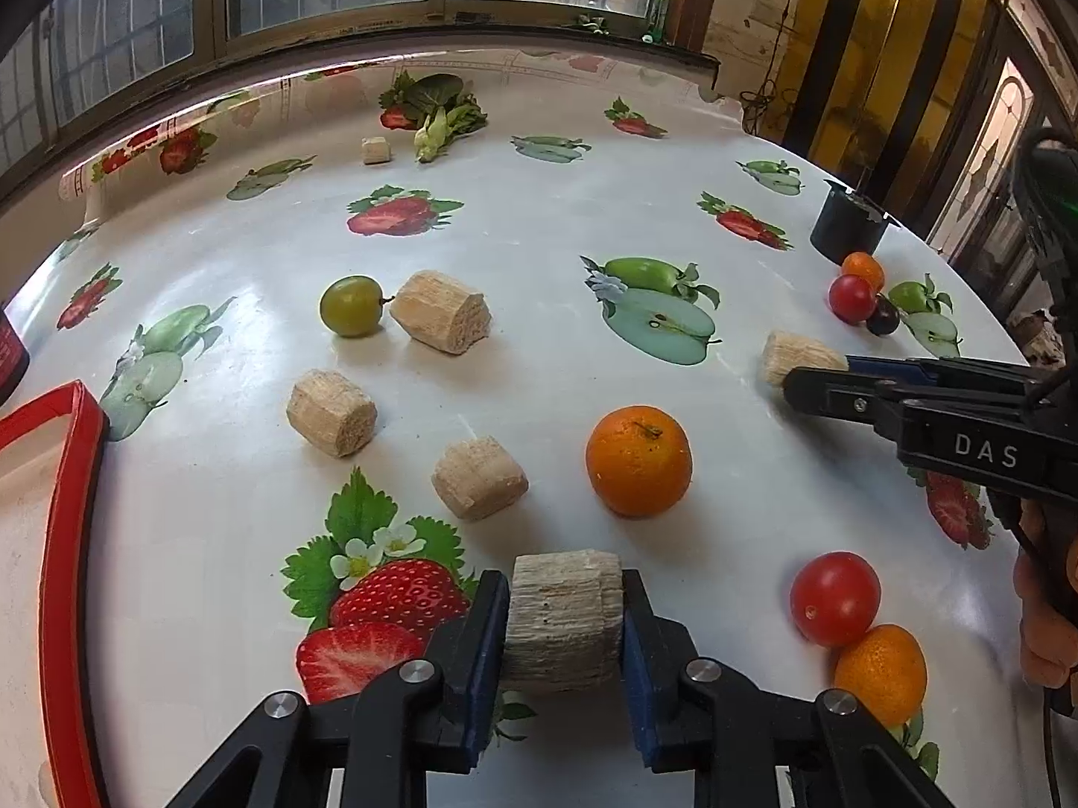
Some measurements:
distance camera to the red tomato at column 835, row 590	11.7 centimeters
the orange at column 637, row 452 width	3.2 centimeters
